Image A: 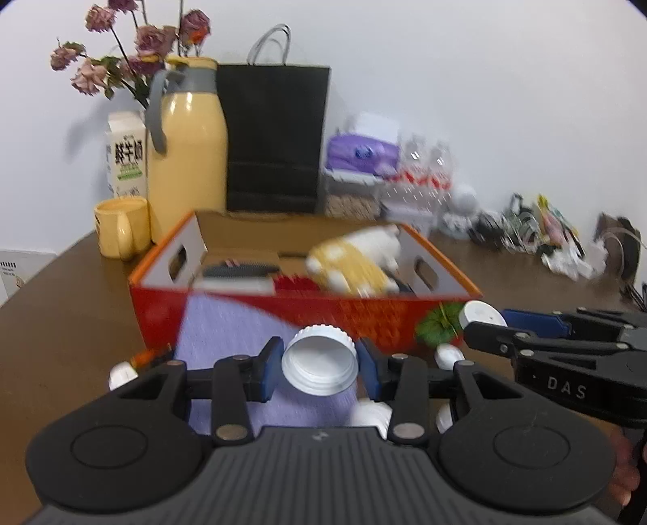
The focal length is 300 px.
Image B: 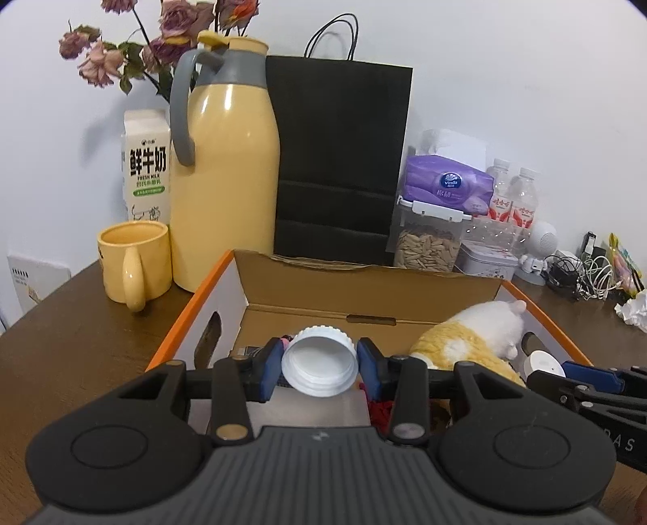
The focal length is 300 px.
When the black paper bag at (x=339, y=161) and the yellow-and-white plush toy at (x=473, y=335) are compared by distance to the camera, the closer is the yellow-and-white plush toy.
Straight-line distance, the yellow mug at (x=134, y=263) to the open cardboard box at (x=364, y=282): 24.5 centimeters.
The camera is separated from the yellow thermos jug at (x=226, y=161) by 29.4 centimeters.
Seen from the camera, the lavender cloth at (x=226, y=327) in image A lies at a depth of 20.1 centimeters.
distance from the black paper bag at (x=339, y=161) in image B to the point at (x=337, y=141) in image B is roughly 3.1 centimeters
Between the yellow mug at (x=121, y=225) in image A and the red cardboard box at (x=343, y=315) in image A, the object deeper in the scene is the yellow mug.
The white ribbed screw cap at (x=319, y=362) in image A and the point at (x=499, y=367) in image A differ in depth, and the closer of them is the white ribbed screw cap at (x=319, y=362) in image A.
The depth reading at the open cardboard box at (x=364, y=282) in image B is 32.4 centimeters.
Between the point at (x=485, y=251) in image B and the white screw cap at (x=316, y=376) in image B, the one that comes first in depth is the white screw cap at (x=316, y=376) in image B.
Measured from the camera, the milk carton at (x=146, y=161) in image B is 36.9 centimeters away.
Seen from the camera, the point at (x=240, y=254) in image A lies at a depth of 44.8 centimeters.
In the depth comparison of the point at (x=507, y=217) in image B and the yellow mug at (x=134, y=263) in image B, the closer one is the yellow mug at (x=134, y=263) in image B.
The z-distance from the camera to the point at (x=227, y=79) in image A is 47.6 centimeters.
